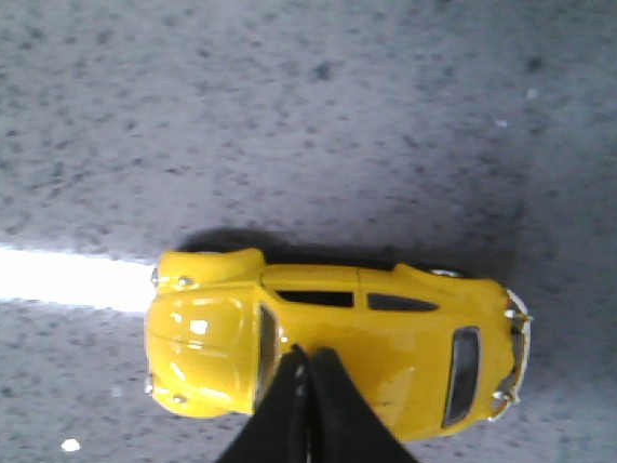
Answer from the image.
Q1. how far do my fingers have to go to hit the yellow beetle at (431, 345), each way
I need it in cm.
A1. right by 2.8, up by 0.5 and forward by 1.1

